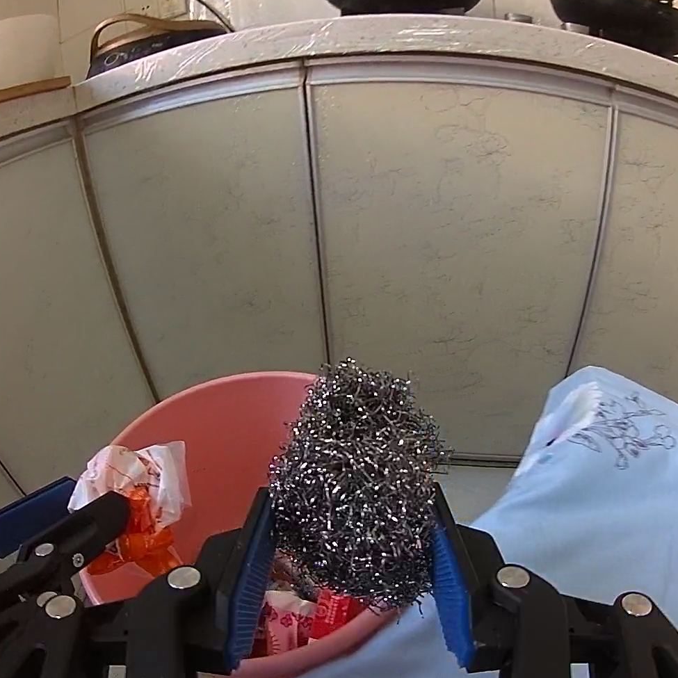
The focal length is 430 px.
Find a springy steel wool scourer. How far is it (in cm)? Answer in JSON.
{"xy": [357, 485], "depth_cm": 10.3}
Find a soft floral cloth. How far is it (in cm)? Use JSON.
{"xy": [660, 554], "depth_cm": 18.9}
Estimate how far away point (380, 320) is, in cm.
64.7
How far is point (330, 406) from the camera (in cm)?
12.2
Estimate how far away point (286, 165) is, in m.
0.515
